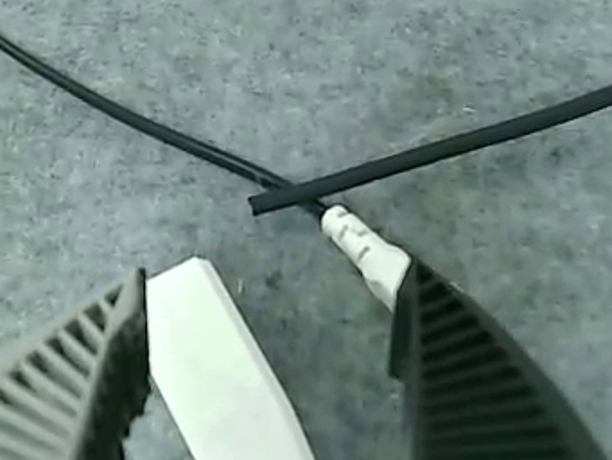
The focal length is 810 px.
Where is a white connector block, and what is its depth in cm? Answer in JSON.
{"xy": [230, 398], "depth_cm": 15.7}
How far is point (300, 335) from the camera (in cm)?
18.9
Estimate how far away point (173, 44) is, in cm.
22.9
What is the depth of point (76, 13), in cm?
23.5
